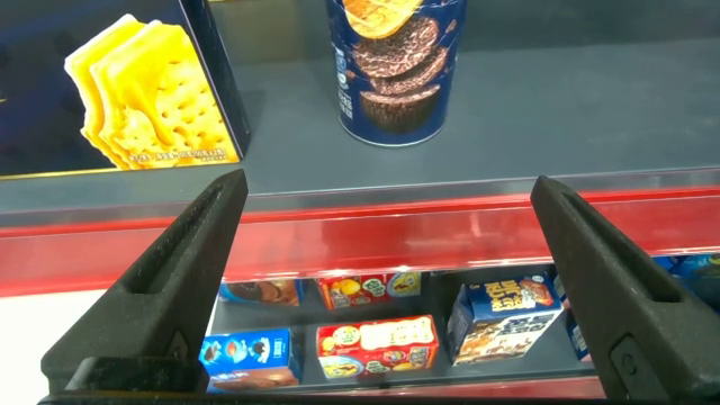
- Depth reading at the spot at pixel (x=353, y=125)? Give it in meters. Return JSON.
- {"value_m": 0.210}
- Which has the lower depth value, the spot at pixel (x=234, y=102) or the spot at pixel (x=447, y=358)? Return JSON.
- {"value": "spot at pixel (x=234, y=102)"}
- The spot at pixel (x=250, y=125) is how far from the camera? Give it in meters. Return JSON.
- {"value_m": 0.229}
- Verify: the spot at pixel (x=437, y=353) has smaller depth from the camera than the spot at pixel (x=53, y=185). Return JSON.
- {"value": false}
- please estimate depth for the spot at pixel (x=484, y=350)
Give it in meters. Return JSON.
- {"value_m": 0.463}
- Say how far the spot at pixel (x=353, y=125) is from the spot at pixel (x=250, y=125). Give it in meters. Return JSON.
- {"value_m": 0.068}
- Find the real distance, not the image one, between the spot at pixel (x=447, y=358) and the spot at pixel (x=234, y=102). Give it in meters. Return JSON.
- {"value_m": 0.444}
